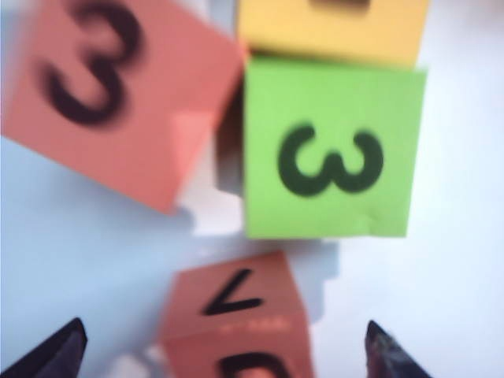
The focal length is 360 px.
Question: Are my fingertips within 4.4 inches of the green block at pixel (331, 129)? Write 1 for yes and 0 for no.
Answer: 1

